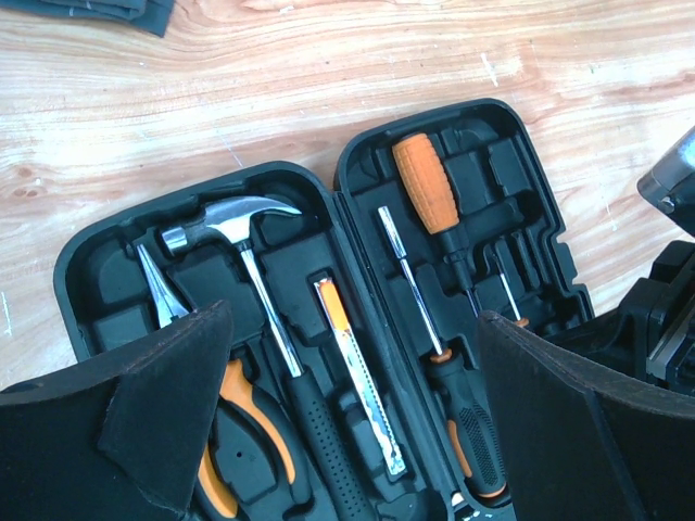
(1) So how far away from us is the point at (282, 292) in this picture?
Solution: 23.3 cm
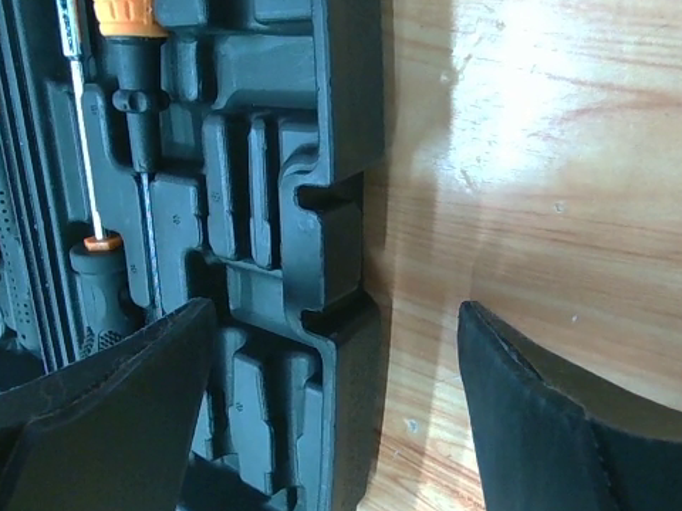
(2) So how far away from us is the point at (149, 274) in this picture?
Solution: 19.9 cm
